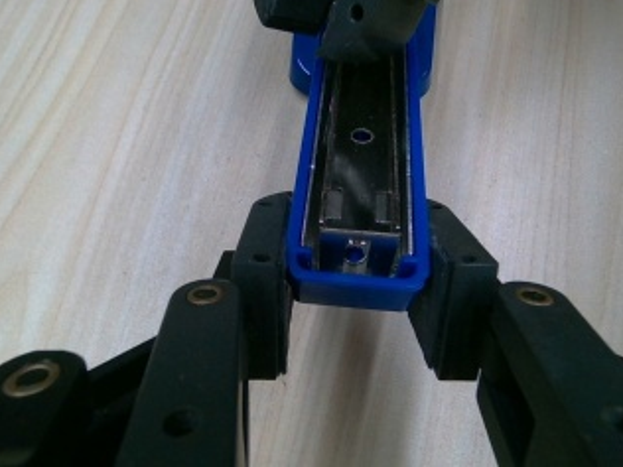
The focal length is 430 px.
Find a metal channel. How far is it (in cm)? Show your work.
Location: (357, 213)
Edges: (314, 163), (409, 163)
Size in pixels = 409 - 314 = 95 px
Physical size ≈ 1.8 cm
Depth = focal length * physical size / size in pixels = 430 * 1.8 / 95 = 8.1 cm
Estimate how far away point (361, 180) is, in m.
0.079
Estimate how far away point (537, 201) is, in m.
0.139
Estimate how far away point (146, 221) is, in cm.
14.0
